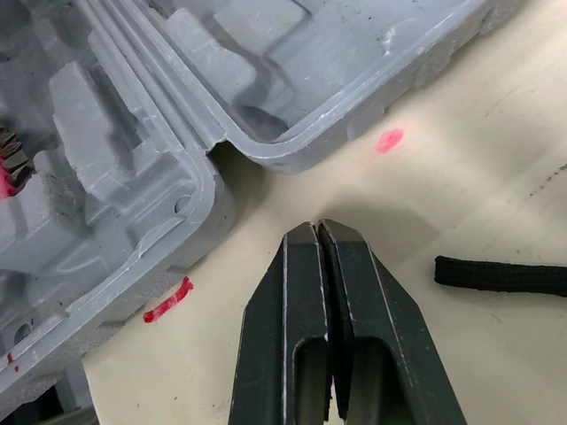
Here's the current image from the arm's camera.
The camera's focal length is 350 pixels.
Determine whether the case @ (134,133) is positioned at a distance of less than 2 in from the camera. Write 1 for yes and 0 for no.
0
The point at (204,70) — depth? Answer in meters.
0.11
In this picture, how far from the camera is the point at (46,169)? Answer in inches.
5
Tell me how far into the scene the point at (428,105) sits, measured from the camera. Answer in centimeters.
10
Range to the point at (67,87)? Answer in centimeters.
14
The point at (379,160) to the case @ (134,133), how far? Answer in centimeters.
9
